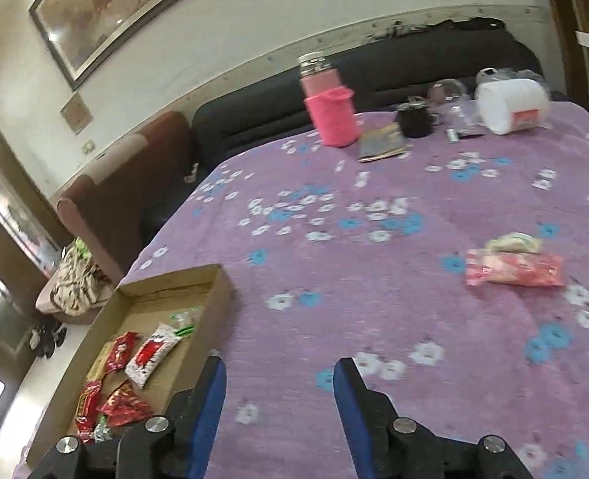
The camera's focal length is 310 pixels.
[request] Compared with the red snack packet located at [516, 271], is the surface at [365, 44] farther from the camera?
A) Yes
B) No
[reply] A)
